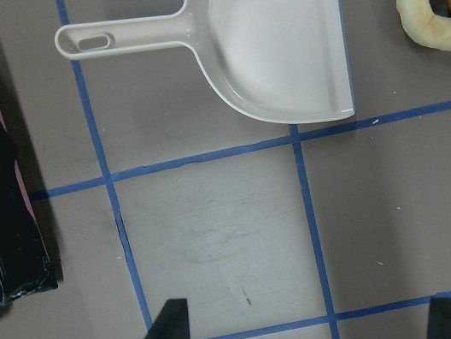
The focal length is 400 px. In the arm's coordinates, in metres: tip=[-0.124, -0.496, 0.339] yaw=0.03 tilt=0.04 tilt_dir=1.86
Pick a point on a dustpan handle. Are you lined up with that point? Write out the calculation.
Dustpan handle: at (86, 40)
Spot straight below the gripper: (299, 190)
Gap right in the picture: about -0.210 m
Gap up in the picture: about 0.164 m
Picture right, in the arm's axes = (cos(yaw), sin(yaw)) = (cos(0.03), sin(0.03)) = (1.000, 0.030)
Picture up, in the arm's axes = (-sin(yaw), cos(yaw)) = (-0.030, 1.000)
Move = gap right * picture right + gap up * picture up = -0.210 * (1.000, 0.030) + 0.164 * (-0.030, 1.000) = (-0.215, 0.158) m
New position = tip + move = (-0.124, -0.496) + (-0.215, 0.158) = (-0.339, -0.338) m
Distance to move = sqrt((-0.215)^2 + 0.158^2) = 0.267 m
Lined up (within 0.02 m)? 0.267 >= 0.02, so no
